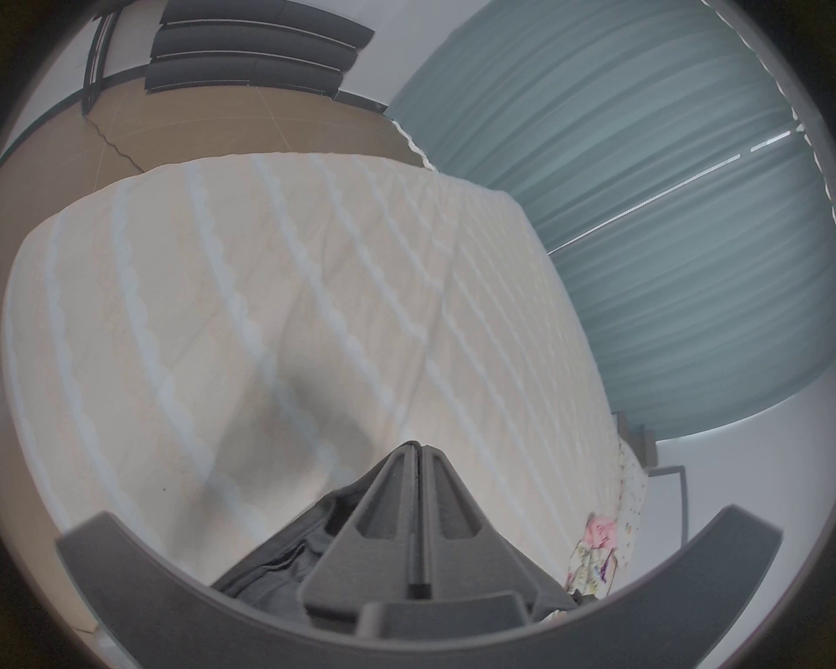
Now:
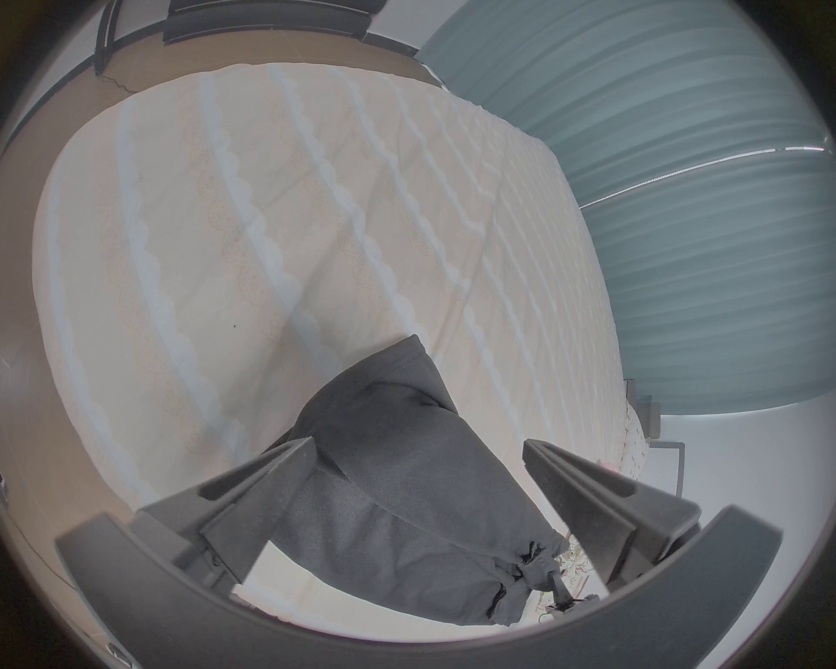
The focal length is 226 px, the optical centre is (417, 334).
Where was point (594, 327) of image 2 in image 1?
[572, 381]
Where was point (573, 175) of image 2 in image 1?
[540, 220]
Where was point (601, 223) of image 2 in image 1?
[571, 265]
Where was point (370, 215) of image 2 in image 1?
[284, 352]
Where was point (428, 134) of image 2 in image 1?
[365, 222]
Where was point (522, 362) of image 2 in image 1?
[480, 464]
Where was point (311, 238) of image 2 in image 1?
[219, 395]
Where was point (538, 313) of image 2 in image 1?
[500, 401]
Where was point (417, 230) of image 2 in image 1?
[342, 354]
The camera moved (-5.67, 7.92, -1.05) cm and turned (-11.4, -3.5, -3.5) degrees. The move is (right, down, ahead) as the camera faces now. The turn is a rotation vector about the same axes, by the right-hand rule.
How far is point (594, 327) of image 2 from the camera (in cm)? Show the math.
In image 1: (572, 381)
Lens distortion: too large to triangulate
Estimated depth ≈ 61.6 cm
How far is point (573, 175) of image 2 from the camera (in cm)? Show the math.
In image 1: (540, 220)
Lens distortion: too large to triangulate
Estimated depth ≈ 99.3 cm
